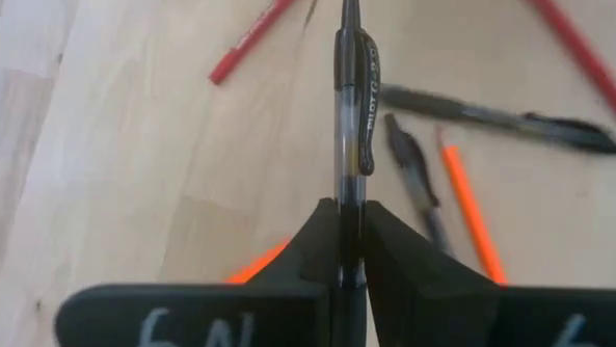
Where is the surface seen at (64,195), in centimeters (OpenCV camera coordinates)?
(-14.1, 1.3, 19.8)

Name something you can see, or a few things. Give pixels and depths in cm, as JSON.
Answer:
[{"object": "black pen", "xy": [350, 99], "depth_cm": 9.1}]

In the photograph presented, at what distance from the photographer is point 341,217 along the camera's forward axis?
0.290ft

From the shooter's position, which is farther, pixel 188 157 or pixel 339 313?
pixel 188 157

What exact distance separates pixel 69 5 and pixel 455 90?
231 millimetres

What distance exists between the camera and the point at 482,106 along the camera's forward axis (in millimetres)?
176

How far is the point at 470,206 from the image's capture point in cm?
17.3

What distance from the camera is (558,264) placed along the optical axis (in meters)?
0.170

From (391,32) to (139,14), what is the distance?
5.77 inches

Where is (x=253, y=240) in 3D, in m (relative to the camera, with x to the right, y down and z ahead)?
(-0.029, 0.036, 0.186)

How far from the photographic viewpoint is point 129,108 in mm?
196

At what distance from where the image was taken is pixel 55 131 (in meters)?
0.200

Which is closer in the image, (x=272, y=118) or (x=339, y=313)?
(x=339, y=313)

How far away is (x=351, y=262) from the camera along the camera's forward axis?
8.7cm

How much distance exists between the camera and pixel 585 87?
0.563 ft

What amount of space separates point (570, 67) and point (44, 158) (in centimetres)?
29.9

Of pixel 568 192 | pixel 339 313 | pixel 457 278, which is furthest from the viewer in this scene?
pixel 568 192

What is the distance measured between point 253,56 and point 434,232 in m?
0.137
